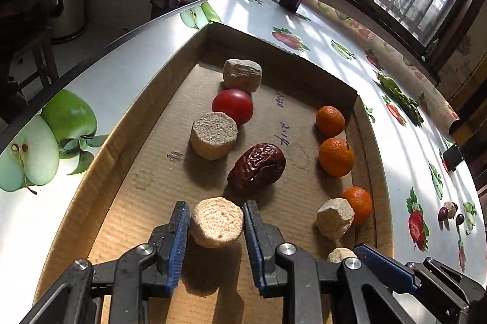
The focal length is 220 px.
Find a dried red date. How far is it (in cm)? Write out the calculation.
Location: (256, 167)
Edges: (241, 155), (266, 187)
Size in pixels = √((266 - 241)² + (187 - 155)²) = 41 px
Physical size ≈ 2.7 cm
Depth = focal length · physical size / size in pixels = 220 · 2.7 / 41 = 14.5 cm
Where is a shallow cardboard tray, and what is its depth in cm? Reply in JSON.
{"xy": [131, 180], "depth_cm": 13.5}
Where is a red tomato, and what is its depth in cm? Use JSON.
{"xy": [232, 105], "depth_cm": 16.3}
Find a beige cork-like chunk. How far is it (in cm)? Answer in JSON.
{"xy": [216, 226], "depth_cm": 10.5}
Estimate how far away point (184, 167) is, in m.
0.150
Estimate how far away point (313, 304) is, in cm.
4.9
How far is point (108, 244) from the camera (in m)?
0.109
